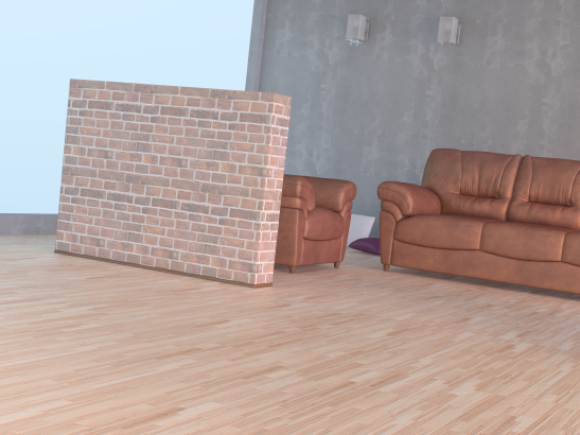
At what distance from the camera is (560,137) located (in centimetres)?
795

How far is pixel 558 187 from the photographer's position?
22.7 ft

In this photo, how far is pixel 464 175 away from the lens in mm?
7255

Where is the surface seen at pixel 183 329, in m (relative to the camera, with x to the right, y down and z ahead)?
(-0.41, 0.44, 3.66)

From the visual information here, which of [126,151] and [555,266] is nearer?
[126,151]

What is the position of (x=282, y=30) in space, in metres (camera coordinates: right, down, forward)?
(-0.07, -1.81, 9.18)

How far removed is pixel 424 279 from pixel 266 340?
122 inches

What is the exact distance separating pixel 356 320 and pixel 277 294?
0.72 metres

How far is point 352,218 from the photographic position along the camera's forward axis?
338 inches

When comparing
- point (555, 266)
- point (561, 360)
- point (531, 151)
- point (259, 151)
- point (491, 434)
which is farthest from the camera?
point (531, 151)

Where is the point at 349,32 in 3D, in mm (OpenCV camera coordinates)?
(544, -1691, 8656)

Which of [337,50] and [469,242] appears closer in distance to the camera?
[469,242]

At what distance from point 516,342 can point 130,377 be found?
2071 millimetres

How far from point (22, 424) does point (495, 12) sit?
685cm

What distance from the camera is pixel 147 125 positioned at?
5441 mm

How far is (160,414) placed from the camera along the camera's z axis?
2425 mm

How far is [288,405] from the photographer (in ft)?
8.69

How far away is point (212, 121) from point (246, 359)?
227 centimetres

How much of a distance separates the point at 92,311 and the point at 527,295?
3.37 meters

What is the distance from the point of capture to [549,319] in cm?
510

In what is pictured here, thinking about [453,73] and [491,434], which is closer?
[491,434]

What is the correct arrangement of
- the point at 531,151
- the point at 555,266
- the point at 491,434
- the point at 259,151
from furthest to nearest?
the point at 531,151 → the point at 555,266 → the point at 259,151 → the point at 491,434

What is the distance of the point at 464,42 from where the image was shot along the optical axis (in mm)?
8336
